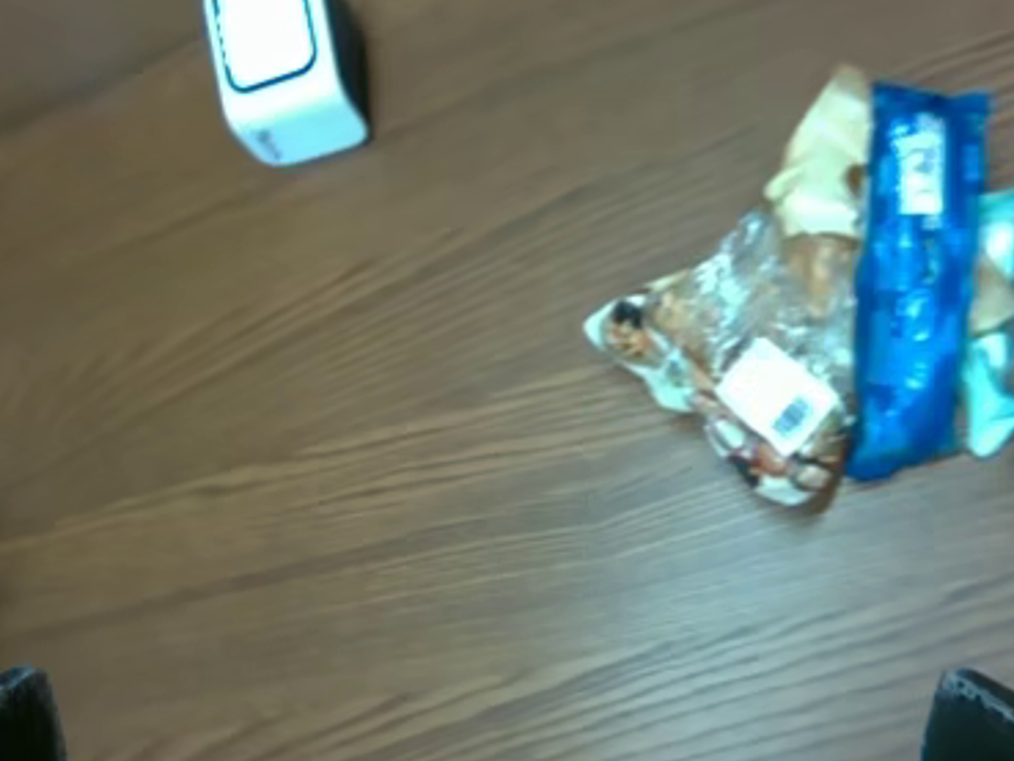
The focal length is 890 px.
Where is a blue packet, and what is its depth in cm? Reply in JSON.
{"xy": [924, 157], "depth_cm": 41.2}
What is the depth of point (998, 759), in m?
0.080
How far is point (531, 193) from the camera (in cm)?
58.5
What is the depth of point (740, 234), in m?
0.463
